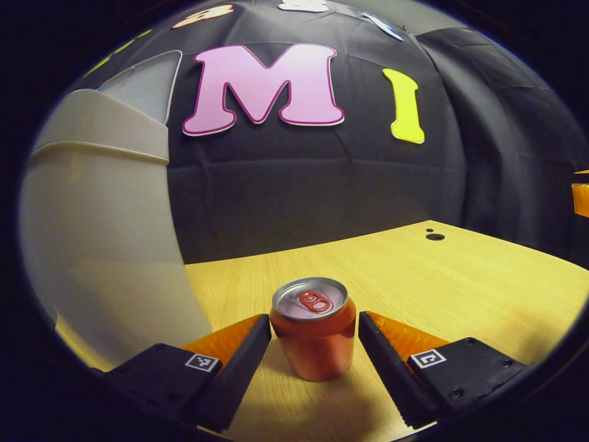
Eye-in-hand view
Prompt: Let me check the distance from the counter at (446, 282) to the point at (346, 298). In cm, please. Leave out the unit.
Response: 27.9

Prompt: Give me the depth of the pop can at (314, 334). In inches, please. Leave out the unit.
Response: 4.2

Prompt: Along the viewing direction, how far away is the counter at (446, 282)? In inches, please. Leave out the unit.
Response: 10.1

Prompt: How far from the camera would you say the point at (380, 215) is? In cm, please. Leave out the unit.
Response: 52.6

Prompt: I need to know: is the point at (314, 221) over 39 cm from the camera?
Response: yes

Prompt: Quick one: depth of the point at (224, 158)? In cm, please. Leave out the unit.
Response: 38.9

